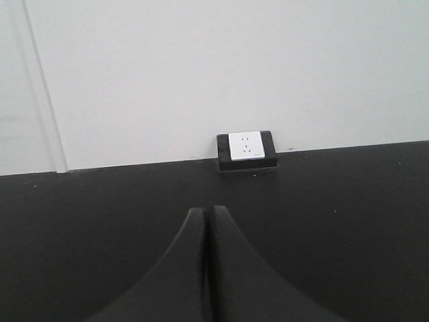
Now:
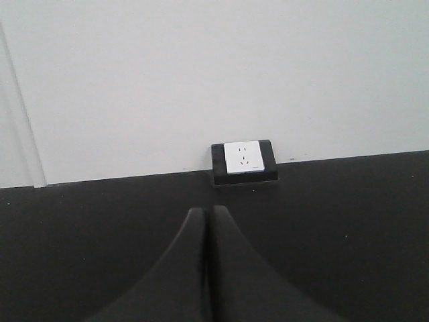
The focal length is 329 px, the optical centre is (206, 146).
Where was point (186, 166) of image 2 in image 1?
[194, 154]
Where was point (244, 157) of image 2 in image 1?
[246, 146]
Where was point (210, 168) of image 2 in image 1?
[216, 156]
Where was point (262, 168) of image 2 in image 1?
[263, 156]
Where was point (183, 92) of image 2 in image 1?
[191, 87]
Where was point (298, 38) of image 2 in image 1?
[296, 37]
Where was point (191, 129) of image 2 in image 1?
[198, 120]
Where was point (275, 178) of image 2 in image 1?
[275, 165]
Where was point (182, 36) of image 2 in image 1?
[191, 36]
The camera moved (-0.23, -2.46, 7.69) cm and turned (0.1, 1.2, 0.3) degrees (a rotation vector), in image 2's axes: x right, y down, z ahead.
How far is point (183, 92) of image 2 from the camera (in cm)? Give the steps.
In image 1: (191, 87)
Lens distortion: small
Corrected for the turn = (191, 87) rotated by (-0.1, -1.2, -0.3) degrees = (184, 88)
Parallax in y = 88 - 92 = -4 px, too small to triangulate
Depth: about 76.4 cm
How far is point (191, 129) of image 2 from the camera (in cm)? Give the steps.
In image 1: (198, 120)
Lens distortion: small
Corrected for the turn = (198, 120) rotated by (-0.1, -1.2, -0.3) degrees = (191, 121)
Parallax in y = 121 - 129 = -8 px, too small to triangulate
Depth: about 80.1 cm
